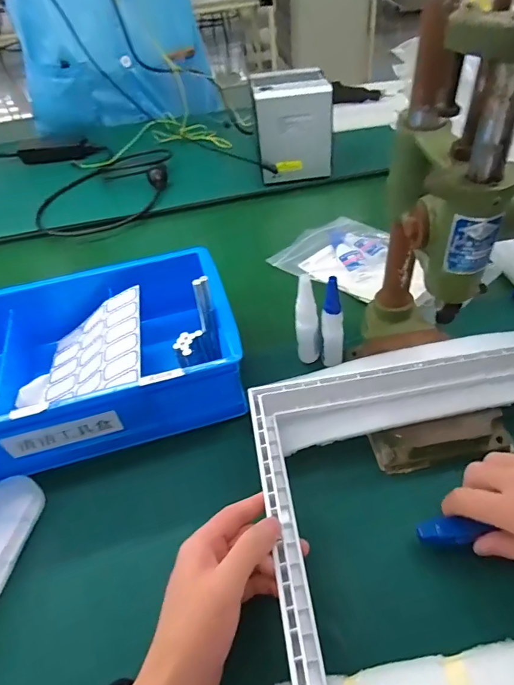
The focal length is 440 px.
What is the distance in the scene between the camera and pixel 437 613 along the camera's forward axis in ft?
1.04

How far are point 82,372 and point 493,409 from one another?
405 millimetres

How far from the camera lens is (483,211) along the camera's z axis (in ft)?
0.93

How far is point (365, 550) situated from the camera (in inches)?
14.08

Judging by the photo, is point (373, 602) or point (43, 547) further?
point (43, 547)

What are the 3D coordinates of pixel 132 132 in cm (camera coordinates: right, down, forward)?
(-25.2, -42.9, 96.0)

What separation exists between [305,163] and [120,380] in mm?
519

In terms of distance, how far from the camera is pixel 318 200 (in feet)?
2.59

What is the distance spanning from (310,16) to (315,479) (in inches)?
90.82

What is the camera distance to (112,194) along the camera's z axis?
0.79 meters

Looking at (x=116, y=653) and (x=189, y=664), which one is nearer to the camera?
(x=189, y=664)

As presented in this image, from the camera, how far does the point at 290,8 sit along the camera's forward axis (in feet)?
6.96

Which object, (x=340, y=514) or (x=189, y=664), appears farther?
(x=340, y=514)

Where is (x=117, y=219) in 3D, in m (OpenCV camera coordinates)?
(-0.230, -0.202, 0.769)

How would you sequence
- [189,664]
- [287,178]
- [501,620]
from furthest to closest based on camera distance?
[287,178] → [501,620] → [189,664]

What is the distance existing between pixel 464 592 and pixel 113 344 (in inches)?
15.09

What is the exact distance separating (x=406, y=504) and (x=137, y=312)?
324 mm

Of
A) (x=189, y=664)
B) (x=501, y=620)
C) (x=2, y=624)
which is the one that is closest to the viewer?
(x=189, y=664)

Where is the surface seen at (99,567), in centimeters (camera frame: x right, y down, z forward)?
(-12.8, 18.5, 36.2)

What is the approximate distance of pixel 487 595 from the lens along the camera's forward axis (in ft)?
1.04

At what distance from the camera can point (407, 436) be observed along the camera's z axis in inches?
15.83

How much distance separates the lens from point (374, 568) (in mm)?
347

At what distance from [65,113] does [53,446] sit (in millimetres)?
860
